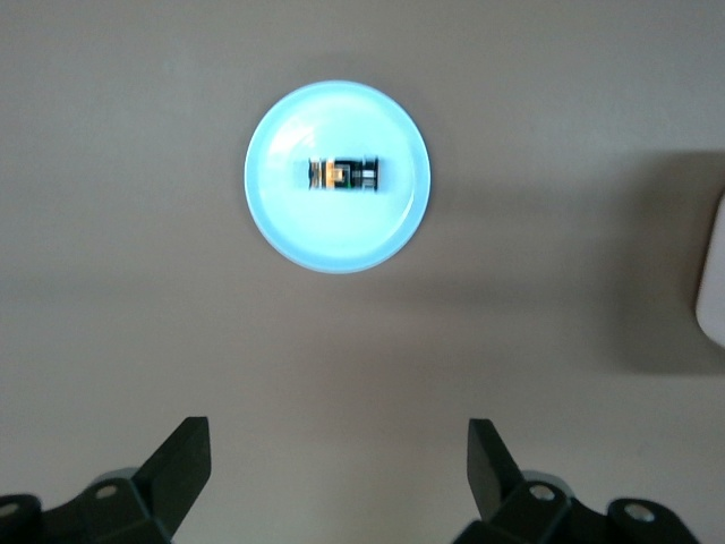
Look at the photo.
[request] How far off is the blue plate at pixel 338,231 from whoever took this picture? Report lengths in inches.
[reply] 18.4in.
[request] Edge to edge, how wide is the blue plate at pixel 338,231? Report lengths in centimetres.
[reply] 18.5cm.
